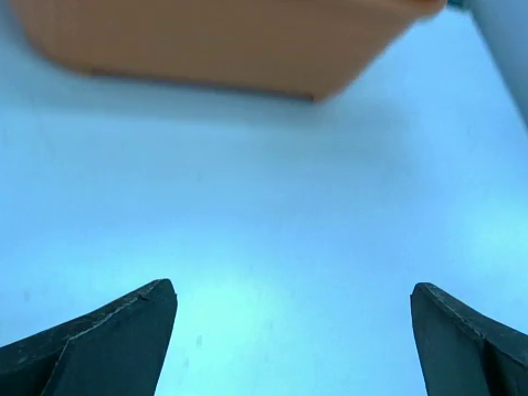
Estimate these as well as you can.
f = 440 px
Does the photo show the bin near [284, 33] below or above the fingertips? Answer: above
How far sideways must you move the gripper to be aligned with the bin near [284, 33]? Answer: left 1.6 cm
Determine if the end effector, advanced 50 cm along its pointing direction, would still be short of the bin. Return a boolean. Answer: false
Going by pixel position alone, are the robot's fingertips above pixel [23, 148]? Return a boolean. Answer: false
